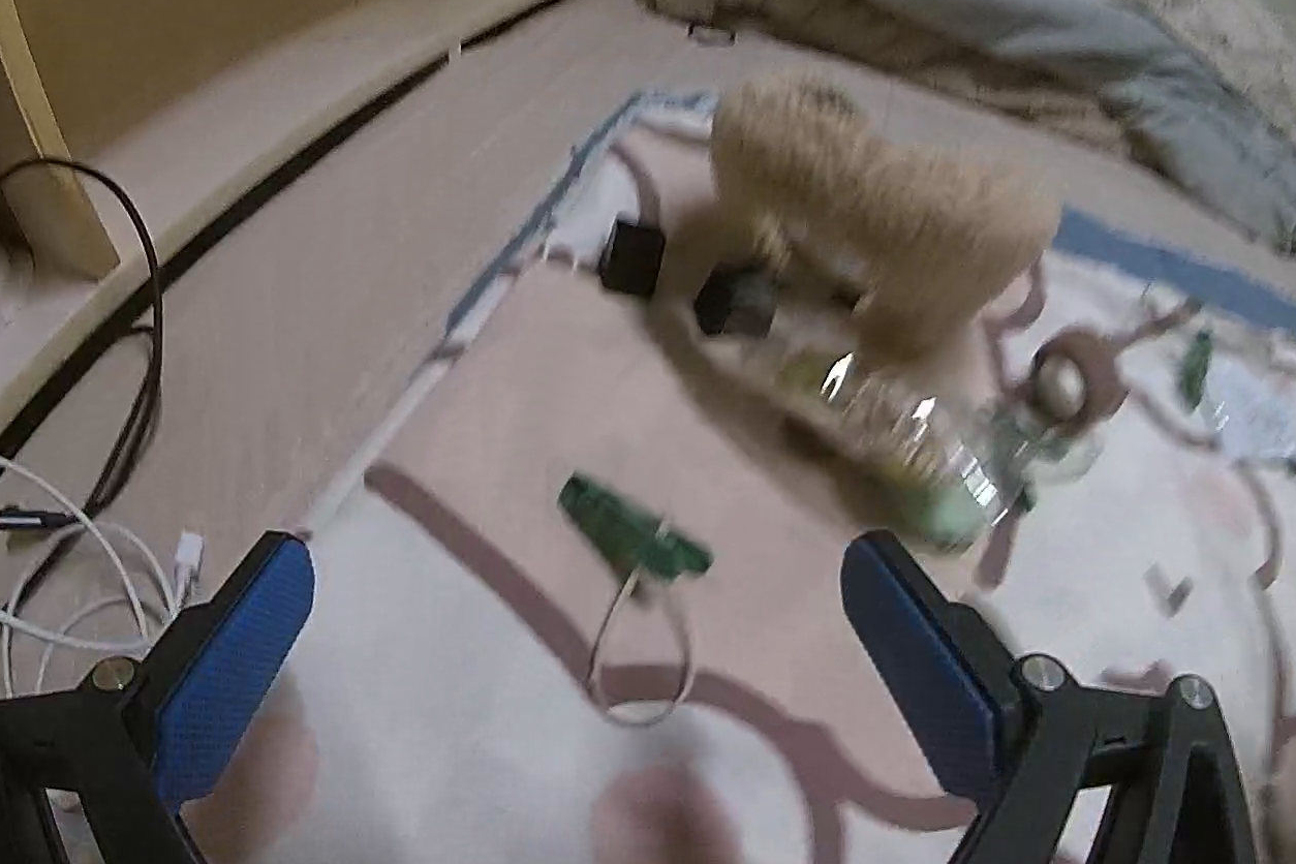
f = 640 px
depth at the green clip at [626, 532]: 18.4 centimetres.
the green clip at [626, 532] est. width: 2.0 centimetres.
